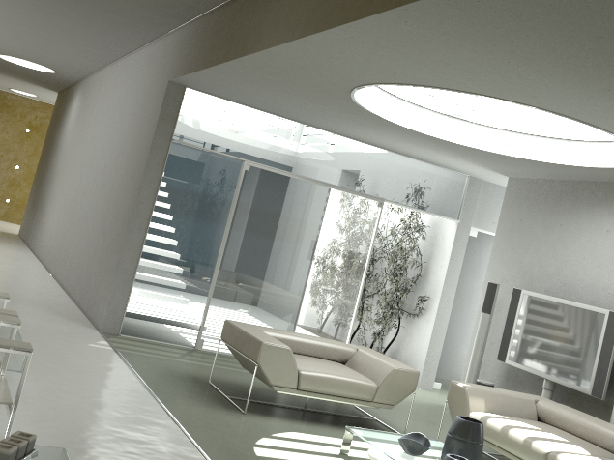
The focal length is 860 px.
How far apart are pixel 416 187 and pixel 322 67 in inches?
165

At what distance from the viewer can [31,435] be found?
3610 mm

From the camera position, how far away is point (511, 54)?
15.3 ft

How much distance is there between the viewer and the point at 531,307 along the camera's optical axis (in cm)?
858

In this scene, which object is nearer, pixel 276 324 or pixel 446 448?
pixel 446 448

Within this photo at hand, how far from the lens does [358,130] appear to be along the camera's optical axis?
9202 mm

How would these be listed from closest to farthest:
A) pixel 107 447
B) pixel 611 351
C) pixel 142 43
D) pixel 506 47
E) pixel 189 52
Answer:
pixel 506 47 < pixel 107 447 < pixel 611 351 < pixel 189 52 < pixel 142 43

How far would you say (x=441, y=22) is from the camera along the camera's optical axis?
4426 millimetres

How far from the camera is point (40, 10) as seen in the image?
10.3 meters

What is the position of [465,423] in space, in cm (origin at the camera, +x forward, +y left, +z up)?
(576, -106, -130)

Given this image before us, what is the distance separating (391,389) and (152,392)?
6.41 ft

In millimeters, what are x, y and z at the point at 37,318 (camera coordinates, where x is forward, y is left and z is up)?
(8937, 2718, -886)

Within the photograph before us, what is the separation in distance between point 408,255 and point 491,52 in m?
6.21

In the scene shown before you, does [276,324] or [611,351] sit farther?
[276,324]

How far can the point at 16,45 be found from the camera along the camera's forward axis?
1380 cm

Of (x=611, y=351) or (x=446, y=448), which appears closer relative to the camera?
(x=446, y=448)

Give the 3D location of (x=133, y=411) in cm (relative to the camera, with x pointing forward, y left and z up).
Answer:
(605, 118, -124)

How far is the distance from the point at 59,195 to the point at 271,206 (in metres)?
6.46

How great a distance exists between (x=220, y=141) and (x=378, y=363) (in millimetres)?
3228

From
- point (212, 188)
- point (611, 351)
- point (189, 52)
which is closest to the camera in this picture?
point (611, 351)

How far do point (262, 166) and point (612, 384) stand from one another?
4276mm

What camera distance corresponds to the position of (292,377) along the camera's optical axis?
22.6 ft

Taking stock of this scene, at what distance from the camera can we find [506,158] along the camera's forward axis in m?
8.50
